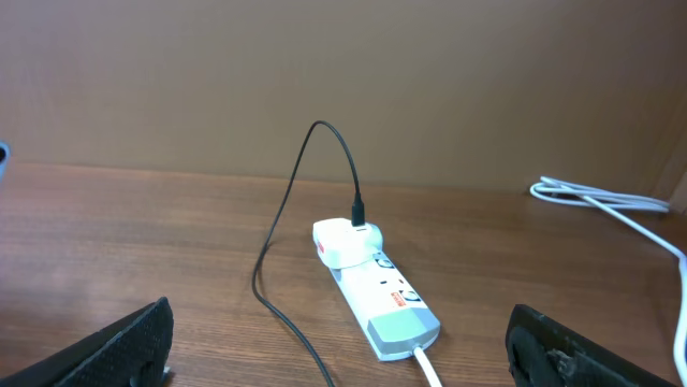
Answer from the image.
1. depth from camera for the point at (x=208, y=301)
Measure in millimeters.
355 millimeters
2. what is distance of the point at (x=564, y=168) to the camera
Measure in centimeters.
60.8 centimeters
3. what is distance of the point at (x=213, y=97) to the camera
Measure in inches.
23.4 inches
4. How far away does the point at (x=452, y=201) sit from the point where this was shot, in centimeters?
58.6 centimeters
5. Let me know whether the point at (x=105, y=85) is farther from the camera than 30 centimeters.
yes
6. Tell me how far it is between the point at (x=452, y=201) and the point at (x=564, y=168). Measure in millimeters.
214 millimeters
